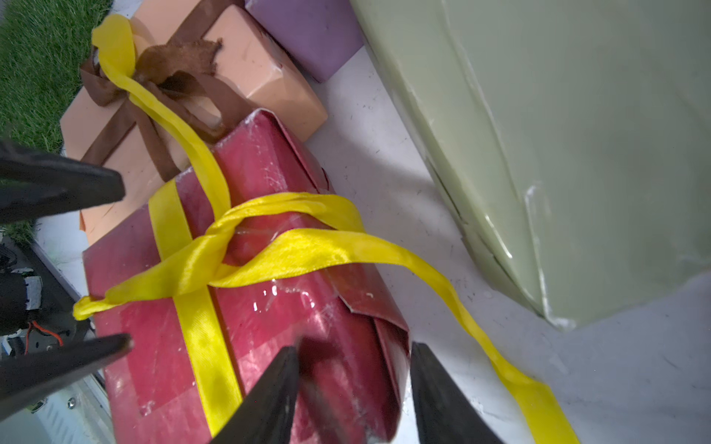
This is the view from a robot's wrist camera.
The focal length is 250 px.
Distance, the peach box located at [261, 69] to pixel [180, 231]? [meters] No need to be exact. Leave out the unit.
0.08
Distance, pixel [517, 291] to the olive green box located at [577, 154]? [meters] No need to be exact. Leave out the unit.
0.04
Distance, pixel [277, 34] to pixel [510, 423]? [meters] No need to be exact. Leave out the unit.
0.23
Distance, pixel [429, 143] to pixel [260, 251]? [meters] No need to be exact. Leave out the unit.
0.08
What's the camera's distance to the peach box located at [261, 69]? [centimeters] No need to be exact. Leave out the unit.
13
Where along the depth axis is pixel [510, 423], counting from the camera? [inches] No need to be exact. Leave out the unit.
5
